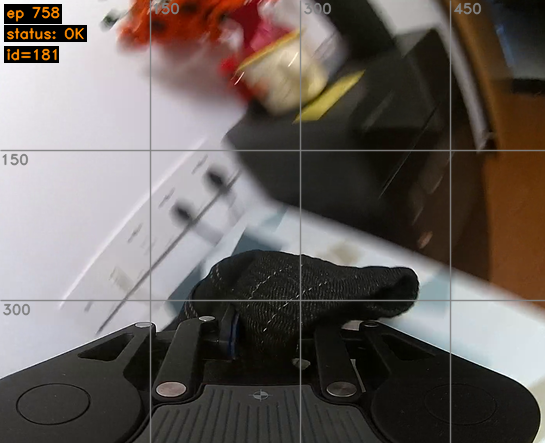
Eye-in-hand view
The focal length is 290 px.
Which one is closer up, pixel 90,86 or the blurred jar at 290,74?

the blurred jar at 290,74

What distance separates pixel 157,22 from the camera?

roughly 13.2 inches

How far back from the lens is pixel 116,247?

roughly 17.9 inches

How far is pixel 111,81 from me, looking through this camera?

roughly 15.8 inches

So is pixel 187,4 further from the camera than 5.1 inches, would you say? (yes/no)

yes

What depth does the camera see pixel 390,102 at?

roughly 10.5 inches

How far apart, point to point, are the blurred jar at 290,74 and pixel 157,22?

roughly 9.4 inches

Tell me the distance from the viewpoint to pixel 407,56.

roughly 10.8 inches

